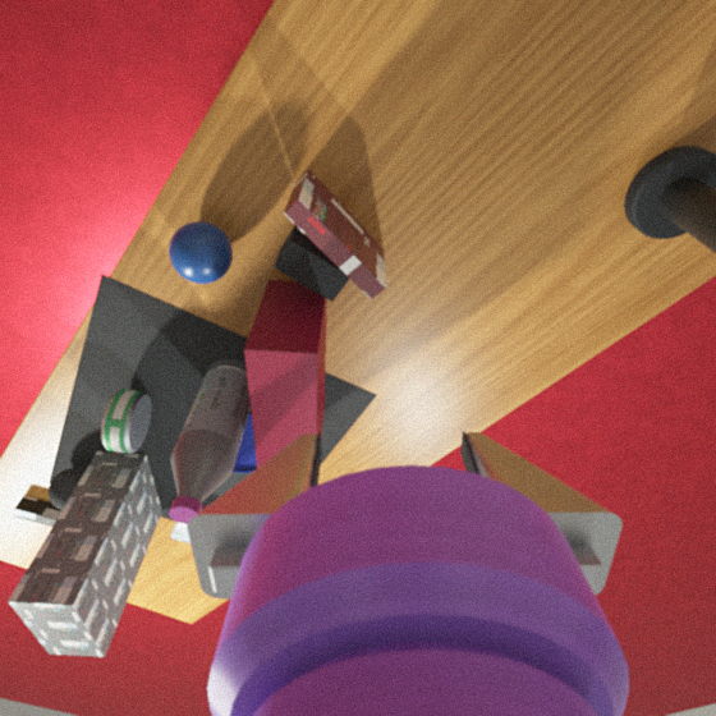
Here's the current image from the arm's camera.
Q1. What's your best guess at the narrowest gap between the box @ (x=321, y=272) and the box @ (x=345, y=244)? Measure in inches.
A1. 0.6 inches

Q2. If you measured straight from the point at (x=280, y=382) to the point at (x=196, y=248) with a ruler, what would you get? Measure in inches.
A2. 6.3 inches

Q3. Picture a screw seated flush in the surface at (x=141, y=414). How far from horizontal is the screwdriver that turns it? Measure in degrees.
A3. 0°

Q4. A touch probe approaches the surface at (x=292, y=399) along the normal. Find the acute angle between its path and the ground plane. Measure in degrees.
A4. 90°

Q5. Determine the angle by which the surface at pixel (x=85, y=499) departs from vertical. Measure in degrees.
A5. 0°

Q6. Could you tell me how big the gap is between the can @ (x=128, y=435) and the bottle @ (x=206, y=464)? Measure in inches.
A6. 3.3 inches

